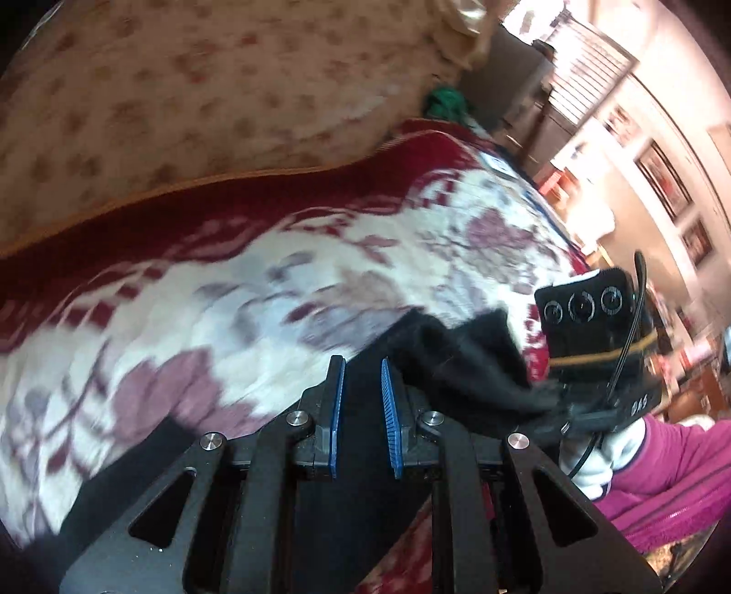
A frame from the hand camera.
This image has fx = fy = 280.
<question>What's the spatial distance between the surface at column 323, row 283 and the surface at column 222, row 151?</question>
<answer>About 21.6 cm apart.</answer>
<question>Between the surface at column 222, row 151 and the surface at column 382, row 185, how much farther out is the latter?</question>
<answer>The surface at column 382, row 185 is 21.0 cm farther back.</answer>
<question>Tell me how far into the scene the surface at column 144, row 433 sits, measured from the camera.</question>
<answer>Approximately 12.4 cm.</answer>
